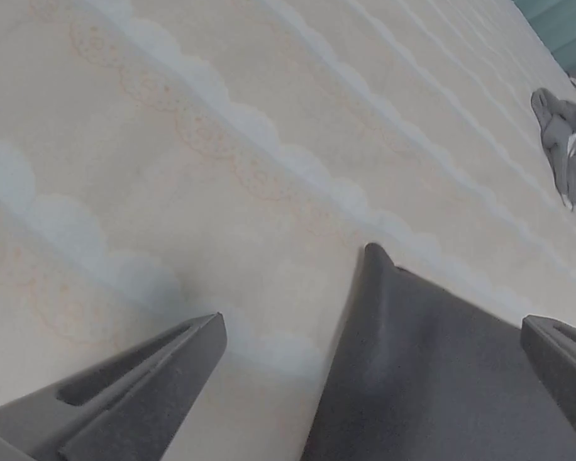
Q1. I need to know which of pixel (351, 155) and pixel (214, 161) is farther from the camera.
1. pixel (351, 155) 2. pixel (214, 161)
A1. 1

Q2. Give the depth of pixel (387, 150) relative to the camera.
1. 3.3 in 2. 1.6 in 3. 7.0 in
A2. 3

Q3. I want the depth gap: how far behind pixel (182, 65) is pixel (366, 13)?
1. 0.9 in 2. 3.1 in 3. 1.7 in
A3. 2

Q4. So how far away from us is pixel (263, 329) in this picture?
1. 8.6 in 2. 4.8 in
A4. 2

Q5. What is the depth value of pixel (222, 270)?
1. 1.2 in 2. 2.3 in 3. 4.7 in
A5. 3

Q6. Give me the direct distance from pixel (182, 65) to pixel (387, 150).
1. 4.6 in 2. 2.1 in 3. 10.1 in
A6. 1

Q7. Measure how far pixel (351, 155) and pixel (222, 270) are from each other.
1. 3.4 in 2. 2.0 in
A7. 1

